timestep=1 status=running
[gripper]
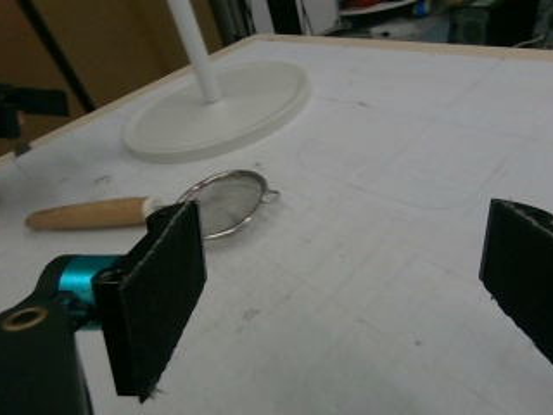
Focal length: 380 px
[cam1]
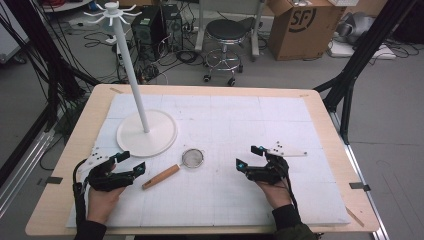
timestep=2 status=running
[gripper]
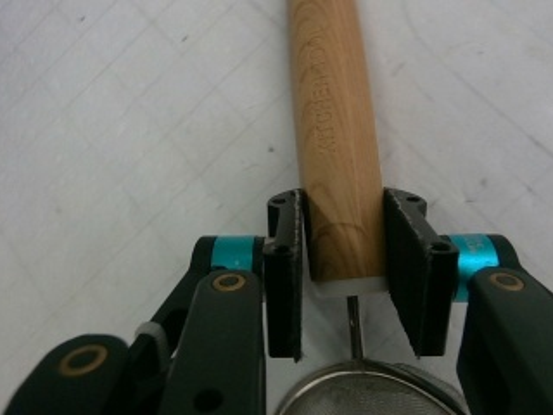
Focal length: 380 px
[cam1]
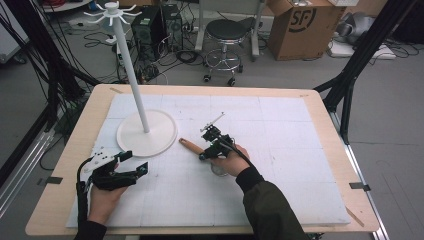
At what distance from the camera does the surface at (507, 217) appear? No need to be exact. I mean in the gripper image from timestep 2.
Roughly 10 centimetres.
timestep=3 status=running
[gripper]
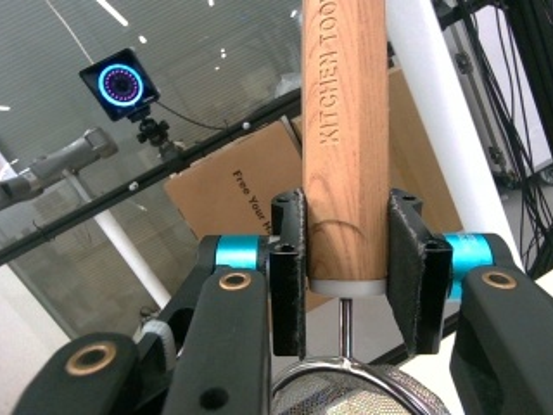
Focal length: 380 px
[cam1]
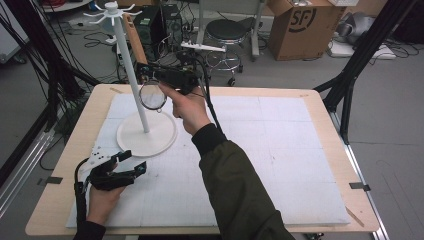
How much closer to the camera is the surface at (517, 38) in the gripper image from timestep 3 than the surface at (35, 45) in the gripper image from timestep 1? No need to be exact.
64 centimetres.
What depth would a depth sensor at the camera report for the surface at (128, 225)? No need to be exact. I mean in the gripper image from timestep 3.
Roughly 254 centimetres.
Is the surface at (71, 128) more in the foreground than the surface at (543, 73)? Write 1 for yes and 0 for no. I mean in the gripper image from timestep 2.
0
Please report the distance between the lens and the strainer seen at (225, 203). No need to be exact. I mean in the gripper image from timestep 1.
Roughly 28 centimetres.
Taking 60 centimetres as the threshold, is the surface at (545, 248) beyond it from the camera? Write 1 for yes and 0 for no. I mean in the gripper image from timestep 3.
1
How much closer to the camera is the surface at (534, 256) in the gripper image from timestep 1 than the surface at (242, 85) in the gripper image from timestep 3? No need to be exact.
238 centimetres.
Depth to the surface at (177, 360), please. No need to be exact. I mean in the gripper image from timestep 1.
Roughly 19 centimetres.
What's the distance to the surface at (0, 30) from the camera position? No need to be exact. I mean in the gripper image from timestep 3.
Roughly 222 centimetres.
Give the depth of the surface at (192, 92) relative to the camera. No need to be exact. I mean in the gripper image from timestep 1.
Roughly 46 centimetres.
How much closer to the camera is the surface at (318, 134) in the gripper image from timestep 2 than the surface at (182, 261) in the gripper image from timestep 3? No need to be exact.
260 centimetres.
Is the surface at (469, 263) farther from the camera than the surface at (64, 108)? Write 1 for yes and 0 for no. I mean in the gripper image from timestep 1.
0
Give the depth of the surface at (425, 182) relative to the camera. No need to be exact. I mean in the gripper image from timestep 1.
Roughly 24 centimetres.
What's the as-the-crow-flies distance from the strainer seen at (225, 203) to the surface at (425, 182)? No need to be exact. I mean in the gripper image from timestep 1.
Roughly 14 centimetres.
